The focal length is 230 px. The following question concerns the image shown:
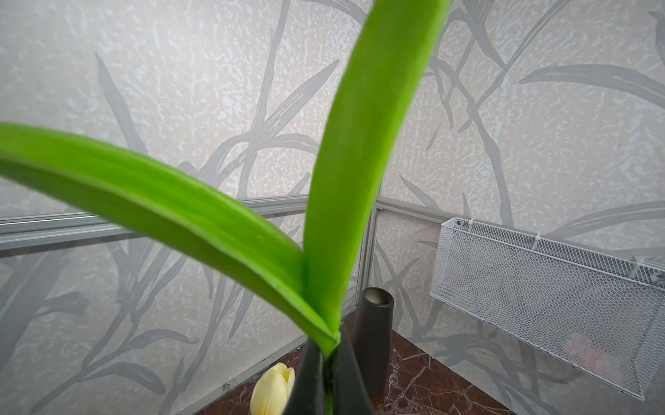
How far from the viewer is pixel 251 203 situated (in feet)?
1.506

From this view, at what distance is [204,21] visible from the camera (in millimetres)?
380

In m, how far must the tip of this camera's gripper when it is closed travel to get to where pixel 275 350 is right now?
0.650

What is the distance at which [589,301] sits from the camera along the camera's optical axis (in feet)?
1.485

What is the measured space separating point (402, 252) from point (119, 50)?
762 mm

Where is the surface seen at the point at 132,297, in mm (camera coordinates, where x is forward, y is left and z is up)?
(390, 334, -142)

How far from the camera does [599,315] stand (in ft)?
1.455

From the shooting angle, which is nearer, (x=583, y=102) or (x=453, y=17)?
(x=583, y=102)

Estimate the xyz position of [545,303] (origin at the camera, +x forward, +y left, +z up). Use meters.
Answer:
(0.497, -0.457, -0.194)

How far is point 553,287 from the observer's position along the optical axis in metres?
0.488

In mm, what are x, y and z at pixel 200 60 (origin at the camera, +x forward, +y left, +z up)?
(387, 218, 228)

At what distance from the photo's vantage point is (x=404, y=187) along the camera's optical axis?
735 mm

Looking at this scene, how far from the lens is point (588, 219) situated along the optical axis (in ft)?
1.529

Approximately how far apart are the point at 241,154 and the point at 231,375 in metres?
0.485

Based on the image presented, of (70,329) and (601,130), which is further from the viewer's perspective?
(601,130)

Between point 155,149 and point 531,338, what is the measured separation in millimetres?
762

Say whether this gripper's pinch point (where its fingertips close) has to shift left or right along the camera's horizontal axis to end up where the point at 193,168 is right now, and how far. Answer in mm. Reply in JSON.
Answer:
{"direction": "left", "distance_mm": 245}

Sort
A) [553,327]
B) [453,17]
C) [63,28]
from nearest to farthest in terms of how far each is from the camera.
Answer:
[63,28], [553,327], [453,17]

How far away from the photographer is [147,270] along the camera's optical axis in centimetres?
39.7

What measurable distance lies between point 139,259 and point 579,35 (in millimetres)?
896

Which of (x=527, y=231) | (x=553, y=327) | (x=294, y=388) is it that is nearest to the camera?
(x=294, y=388)

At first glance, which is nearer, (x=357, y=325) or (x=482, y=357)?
(x=357, y=325)

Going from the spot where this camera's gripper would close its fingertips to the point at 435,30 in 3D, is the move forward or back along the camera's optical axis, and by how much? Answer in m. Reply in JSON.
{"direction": "back", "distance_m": 0.034}

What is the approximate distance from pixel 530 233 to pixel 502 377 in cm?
35.9

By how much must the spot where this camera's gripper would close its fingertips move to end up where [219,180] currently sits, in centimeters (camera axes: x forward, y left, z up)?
(35.6, 21.6, 9.8)

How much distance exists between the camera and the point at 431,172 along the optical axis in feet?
2.203

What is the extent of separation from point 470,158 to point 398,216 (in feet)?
0.837
